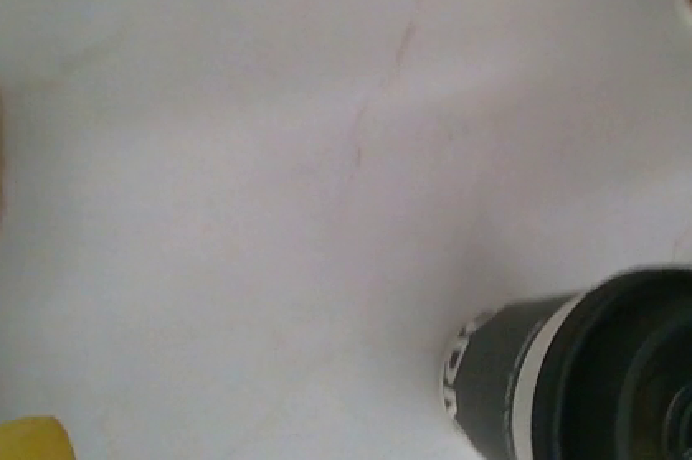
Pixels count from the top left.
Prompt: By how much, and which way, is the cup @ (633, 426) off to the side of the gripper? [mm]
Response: right by 58mm

